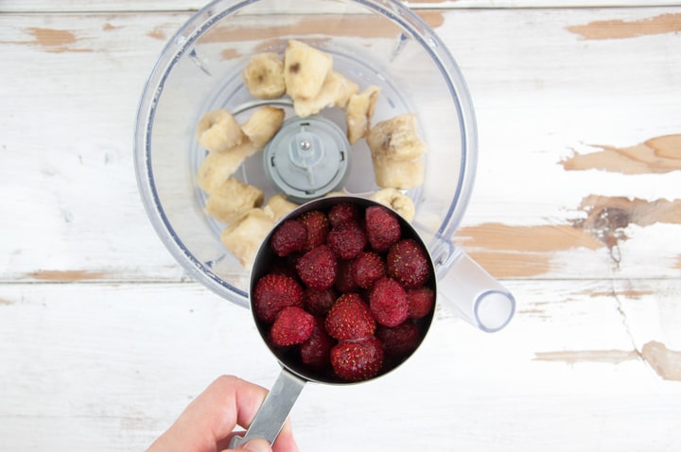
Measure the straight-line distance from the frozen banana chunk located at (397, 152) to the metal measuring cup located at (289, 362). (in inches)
Roughly 5.6 inches.
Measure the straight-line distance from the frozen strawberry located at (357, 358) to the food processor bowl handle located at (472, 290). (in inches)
Roughly 3.2 inches.
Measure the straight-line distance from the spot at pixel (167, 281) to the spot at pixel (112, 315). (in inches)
Roughly 1.7 inches.
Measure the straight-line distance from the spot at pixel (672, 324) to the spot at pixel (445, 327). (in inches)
Roughly 6.0 inches.
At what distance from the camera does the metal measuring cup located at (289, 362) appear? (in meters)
Roughly 0.437 meters.
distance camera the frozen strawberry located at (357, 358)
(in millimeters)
Roughly 420 millimeters.
